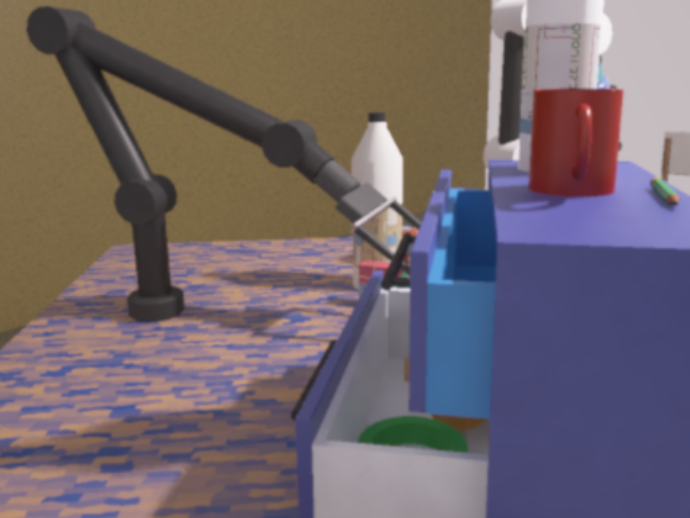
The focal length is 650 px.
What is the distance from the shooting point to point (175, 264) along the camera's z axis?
1.343 m

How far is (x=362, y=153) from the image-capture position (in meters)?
1.102

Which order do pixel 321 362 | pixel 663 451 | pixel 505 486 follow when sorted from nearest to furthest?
pixel 663 451 → pixel 505 486 → pixel 321 362

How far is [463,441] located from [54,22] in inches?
31.66

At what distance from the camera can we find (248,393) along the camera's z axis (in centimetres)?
80.2

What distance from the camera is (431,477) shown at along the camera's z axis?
0.481 m

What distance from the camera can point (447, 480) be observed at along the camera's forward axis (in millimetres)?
479

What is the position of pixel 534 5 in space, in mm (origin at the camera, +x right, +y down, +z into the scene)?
(192, -257, 648)

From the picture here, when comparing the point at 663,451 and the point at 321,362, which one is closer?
the point at 663,451

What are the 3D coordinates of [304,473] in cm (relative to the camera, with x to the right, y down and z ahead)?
(-3.1, 16.3, 50.0)

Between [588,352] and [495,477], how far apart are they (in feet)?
0.367

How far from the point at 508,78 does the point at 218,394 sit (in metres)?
0.928

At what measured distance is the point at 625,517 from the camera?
442 mm

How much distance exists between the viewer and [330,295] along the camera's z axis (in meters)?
1.144

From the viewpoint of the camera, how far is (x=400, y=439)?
0.662 meters

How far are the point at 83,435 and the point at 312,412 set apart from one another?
13.73 inches
